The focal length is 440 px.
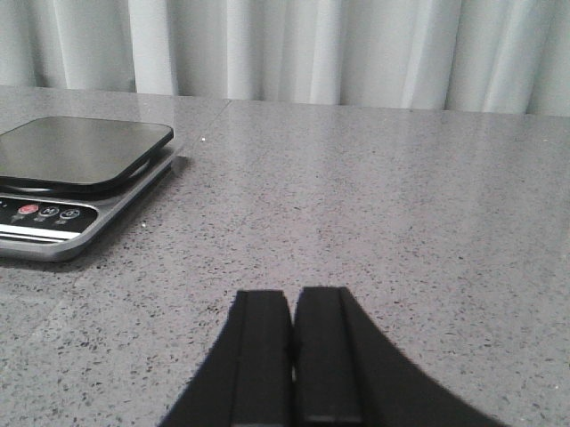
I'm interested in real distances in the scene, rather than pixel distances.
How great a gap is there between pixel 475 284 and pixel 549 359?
0.06 meters

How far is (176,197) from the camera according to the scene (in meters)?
0.37

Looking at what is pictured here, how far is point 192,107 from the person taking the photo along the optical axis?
2.094ft

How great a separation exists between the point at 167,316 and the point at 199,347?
1.19 inches

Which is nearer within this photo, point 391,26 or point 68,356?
point 68,356

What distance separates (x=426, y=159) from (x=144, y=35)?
46.0cm

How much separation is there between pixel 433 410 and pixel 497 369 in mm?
177

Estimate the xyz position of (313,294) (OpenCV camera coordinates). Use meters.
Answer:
(0.007, 0.021, 0.103)

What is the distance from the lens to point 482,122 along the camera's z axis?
0.61m

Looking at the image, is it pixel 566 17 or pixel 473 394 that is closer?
pixel 473 394

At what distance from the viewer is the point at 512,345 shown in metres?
0.23

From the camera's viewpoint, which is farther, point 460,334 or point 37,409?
point 460,334

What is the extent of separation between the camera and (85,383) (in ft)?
0.65

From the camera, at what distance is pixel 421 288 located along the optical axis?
10.53 inches

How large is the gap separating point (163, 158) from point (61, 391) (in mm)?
229

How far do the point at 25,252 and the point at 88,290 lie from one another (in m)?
0.04

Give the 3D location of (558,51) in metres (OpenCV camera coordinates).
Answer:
(0.398, -0.219, 0.636)

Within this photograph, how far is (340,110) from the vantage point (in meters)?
0.65

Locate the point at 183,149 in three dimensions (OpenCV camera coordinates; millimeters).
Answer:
(-106, -58, 474)

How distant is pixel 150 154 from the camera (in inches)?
14.19

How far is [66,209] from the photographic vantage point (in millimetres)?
294

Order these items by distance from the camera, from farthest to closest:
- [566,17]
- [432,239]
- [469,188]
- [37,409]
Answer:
[566,17]
[469,188]
[432,239]
[37,409]

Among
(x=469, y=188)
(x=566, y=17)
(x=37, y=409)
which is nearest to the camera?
(x=37, y=409)
